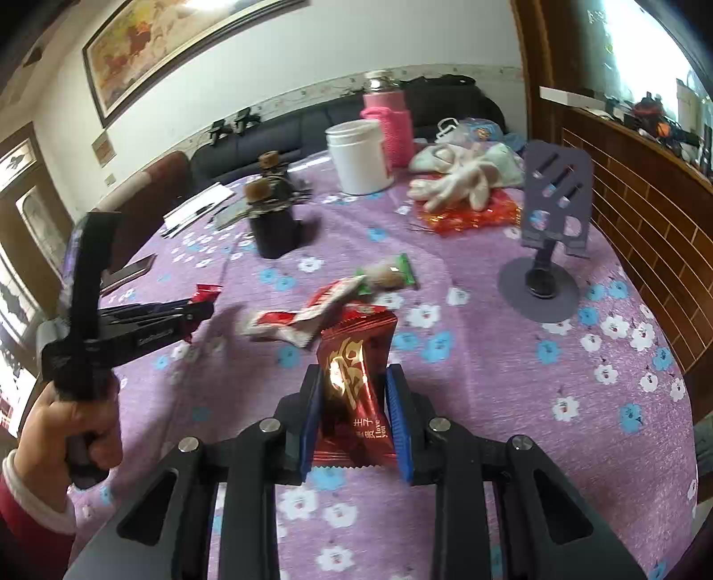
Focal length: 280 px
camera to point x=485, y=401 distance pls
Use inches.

6.0

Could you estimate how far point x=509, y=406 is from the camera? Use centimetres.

14.5

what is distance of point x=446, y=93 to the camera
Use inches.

41.1

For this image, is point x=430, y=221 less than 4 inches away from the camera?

No.

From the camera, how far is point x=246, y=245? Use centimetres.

36.9

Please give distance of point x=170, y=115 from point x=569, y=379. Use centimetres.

231.0

